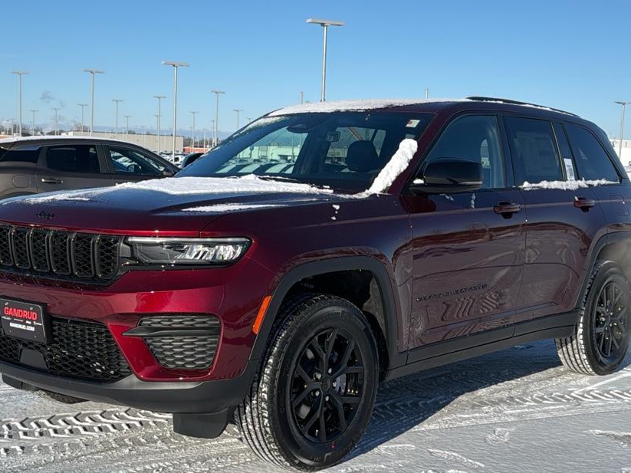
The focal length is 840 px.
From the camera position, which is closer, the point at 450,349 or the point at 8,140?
the point at 450,349

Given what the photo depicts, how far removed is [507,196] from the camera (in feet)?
16.6

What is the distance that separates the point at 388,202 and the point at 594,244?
86.0 inches

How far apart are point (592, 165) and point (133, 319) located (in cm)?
397

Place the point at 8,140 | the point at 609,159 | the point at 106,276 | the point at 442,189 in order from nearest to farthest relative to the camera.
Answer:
the point at 106,276 → the point at 442,189 → the point at 609,159 → the point at 8,140

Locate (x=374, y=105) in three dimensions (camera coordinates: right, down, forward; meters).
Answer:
(0.36, -0.80, 5.14)

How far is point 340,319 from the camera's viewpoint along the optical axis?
12.8 feet

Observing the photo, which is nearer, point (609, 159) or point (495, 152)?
point (495, 152)

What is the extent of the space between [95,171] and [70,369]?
29.0 feet

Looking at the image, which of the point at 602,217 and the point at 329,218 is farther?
the point at 602,217

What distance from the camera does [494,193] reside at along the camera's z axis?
196 inches

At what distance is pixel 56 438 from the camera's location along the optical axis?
168 inches

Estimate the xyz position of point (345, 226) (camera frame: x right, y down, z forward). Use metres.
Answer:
(0.14, -0.05, 3.96)

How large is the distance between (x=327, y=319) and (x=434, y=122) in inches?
59.7

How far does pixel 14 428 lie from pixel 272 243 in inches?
73.3

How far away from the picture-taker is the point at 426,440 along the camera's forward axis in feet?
14.5

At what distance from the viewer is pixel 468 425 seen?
15.5 feet

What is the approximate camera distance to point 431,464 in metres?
4.08

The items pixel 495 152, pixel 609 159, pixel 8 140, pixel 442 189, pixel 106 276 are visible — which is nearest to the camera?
pixel 106 276

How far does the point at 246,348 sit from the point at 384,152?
5.24 ft

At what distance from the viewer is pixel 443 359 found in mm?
4628

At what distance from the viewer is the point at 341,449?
401 centimetres

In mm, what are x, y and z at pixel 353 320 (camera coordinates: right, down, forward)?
(177, 393, 3968)
